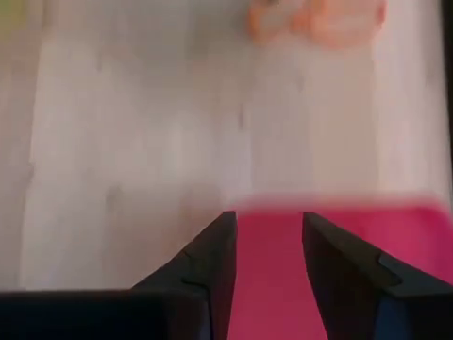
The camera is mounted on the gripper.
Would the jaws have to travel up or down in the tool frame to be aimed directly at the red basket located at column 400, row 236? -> down
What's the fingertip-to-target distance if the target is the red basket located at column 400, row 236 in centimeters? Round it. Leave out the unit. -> 12
